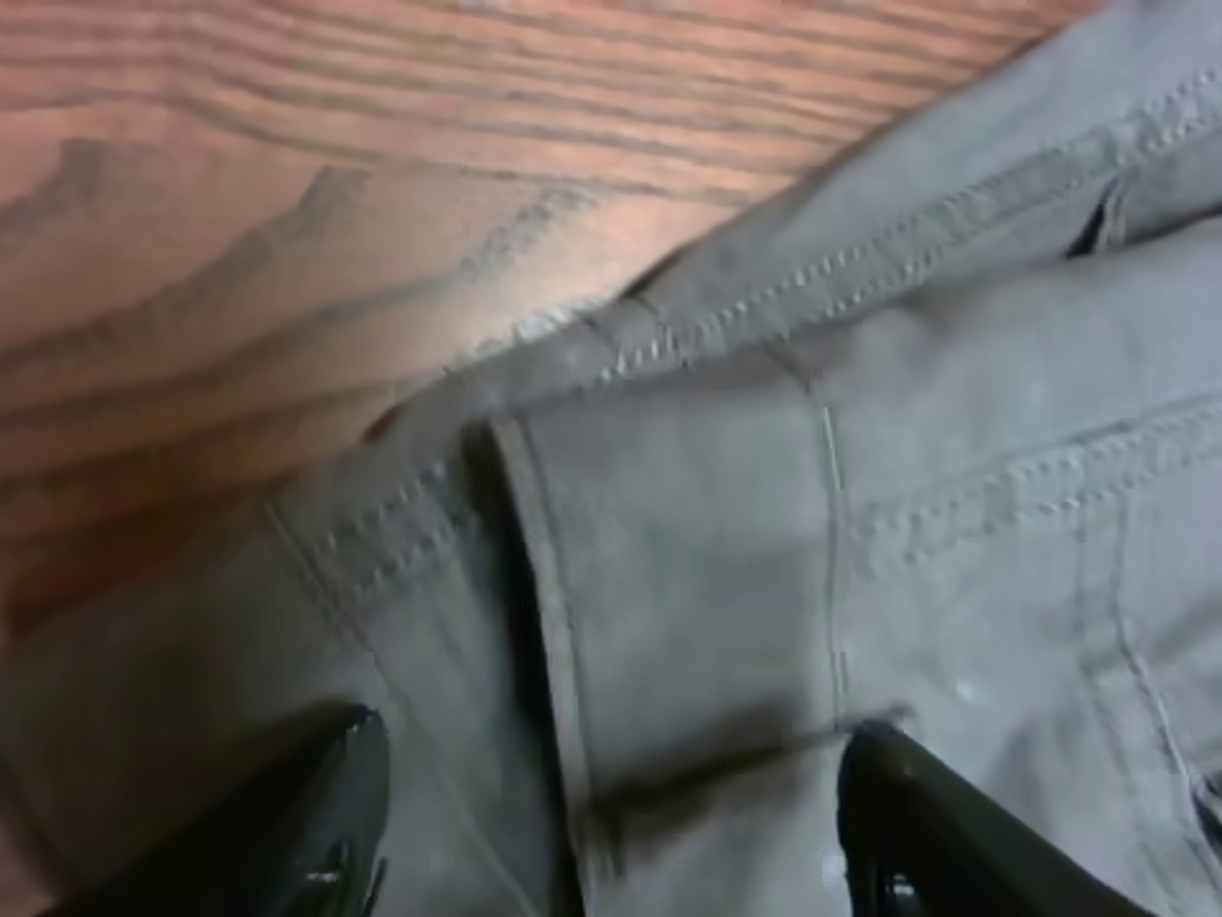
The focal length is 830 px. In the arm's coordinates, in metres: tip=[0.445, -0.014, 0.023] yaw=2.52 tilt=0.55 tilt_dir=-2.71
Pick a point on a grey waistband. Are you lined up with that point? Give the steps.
Grey waistband: pixel (826, 510)
Going straight down, the gripper lands at: (587, 723)
Gap right in the image ~ 0.032 m
Gap up in the image ~ 0.028 m
Image right, in the arm's axes = (cos(yaw), sin(yaw)) = (cos(2.52), sin(2.52)) = (-0.813, 0.582)
Image up, in the arm's axes = (-sin(yaw), cos(yaw)) = (-0.582, -0.813)
Move = gap right * image right + gap up * image up = 0.032 * (-0.813, 0.582) + 0.028 * (-0.582, -0.813) = (-0.042, -0.004) m
Target = tip + move = (0.445, -0.014) + (-0.042, -0.004) = (0.403, -0.018) m
Length of the move = sqrt((-0.042)**2 + (-0.004)**2) = 0.042 m
Lined up (within 0.02 m)? 0.042 >= 0.02, so no
